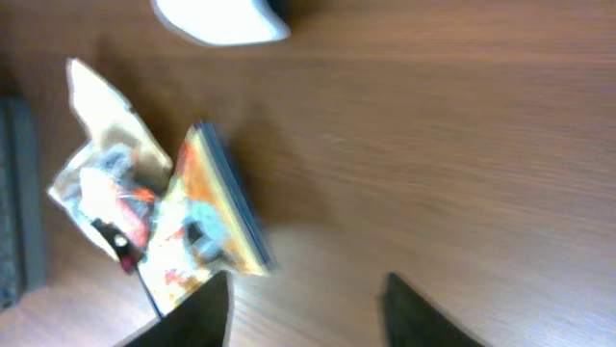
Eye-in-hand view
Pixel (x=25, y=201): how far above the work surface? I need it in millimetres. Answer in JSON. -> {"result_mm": 22}
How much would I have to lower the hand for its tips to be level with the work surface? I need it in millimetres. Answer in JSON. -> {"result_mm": 156}
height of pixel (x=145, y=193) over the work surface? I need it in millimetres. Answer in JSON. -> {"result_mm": 38}
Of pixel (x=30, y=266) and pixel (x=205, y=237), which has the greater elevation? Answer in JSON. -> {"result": "pixel (x=205, y=237)"}
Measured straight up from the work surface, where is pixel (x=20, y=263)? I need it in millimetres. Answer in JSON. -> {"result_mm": 34}
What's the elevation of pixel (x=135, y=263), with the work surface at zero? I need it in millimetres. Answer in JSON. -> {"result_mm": 26}
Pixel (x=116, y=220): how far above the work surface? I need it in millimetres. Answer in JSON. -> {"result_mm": 44}
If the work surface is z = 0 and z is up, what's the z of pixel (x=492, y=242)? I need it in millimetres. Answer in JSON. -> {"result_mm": 0}
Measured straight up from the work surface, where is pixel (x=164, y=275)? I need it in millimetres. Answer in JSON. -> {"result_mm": 39}
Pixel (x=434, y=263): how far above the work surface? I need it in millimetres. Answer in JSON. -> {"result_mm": 0}
